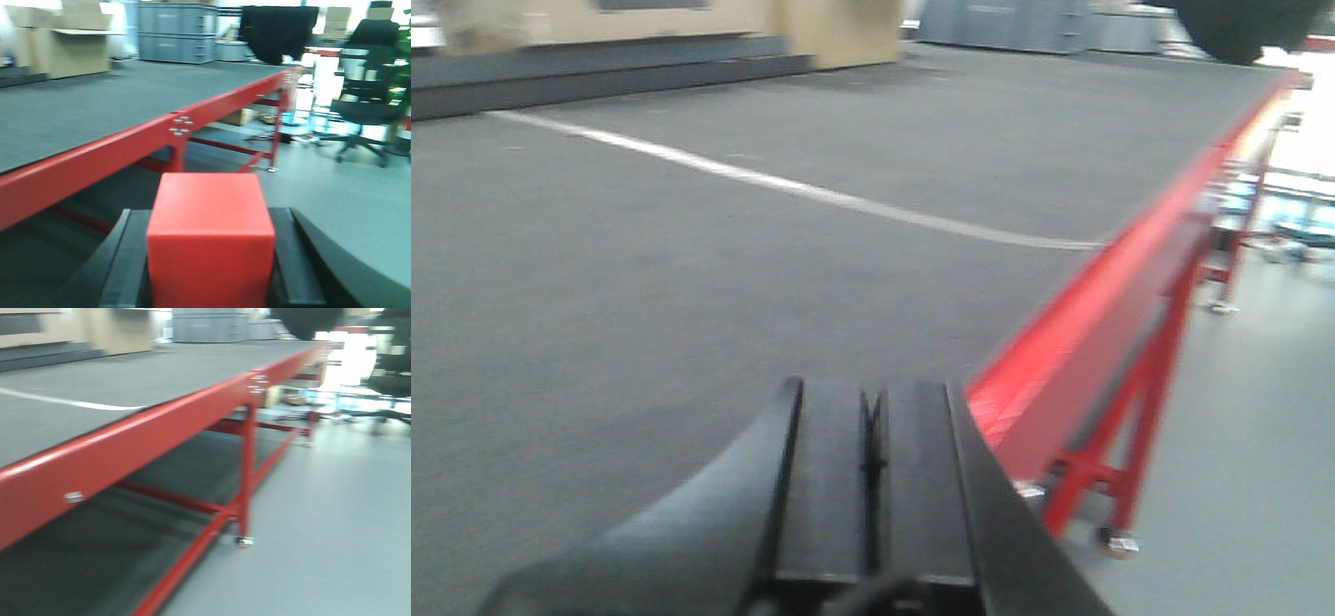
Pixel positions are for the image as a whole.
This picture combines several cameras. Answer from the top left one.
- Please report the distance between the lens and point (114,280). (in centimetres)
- 8.0cm
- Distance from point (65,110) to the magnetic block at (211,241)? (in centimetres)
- 113.5cm
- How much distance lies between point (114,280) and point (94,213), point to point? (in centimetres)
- 222.3cm
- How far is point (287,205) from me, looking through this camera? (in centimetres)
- 227.0cm
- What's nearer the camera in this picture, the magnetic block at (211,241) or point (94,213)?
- the magnetic block at (211,241)
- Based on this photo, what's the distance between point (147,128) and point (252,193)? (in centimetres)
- 92.0cm
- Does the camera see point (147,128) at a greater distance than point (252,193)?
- yes
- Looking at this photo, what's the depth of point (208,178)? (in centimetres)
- 11.1cm
